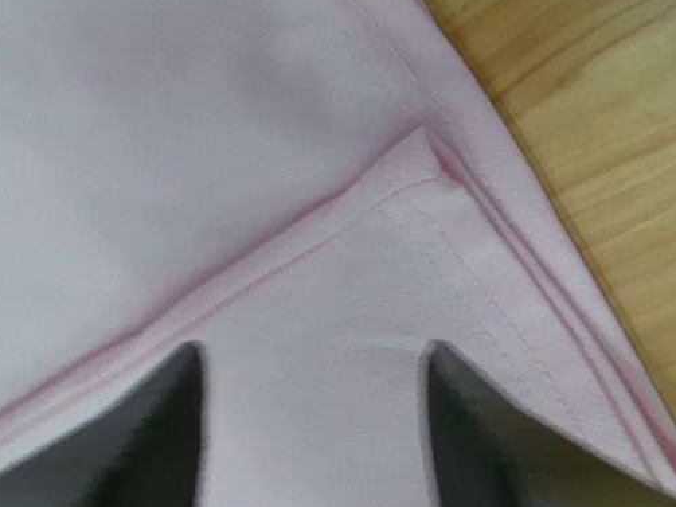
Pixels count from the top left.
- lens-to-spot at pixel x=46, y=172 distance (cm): 23
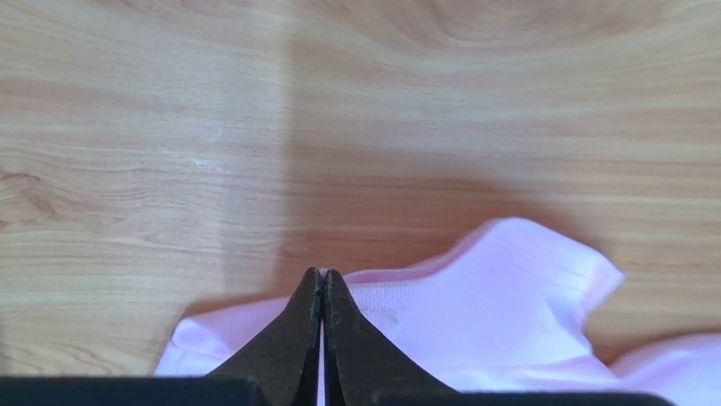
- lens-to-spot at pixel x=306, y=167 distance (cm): 20
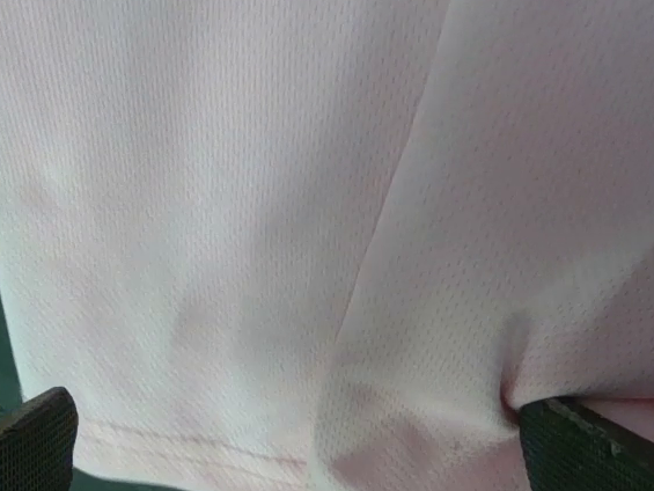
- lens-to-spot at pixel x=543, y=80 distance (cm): 11
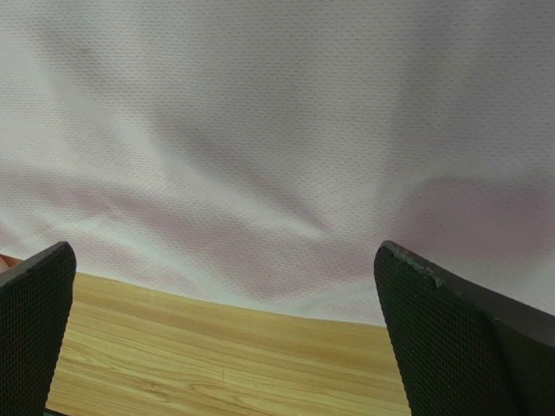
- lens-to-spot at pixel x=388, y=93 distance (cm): 14
